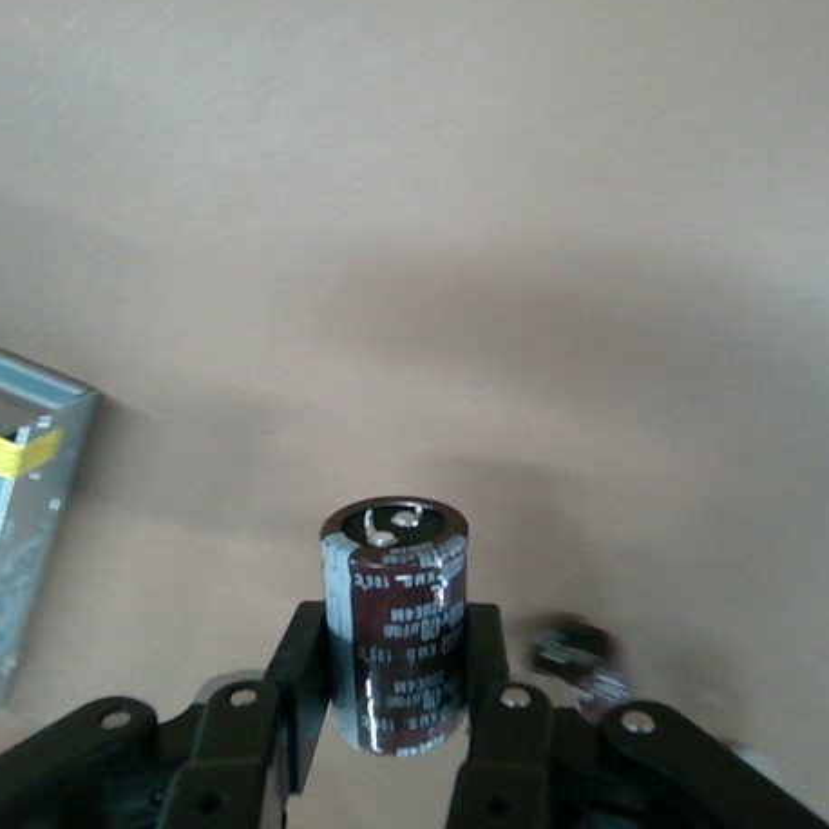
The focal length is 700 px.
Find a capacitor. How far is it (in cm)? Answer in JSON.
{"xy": [395, 627], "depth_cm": 13.6}
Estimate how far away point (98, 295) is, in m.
0.21
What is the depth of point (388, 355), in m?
0.21
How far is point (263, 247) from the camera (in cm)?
20.6
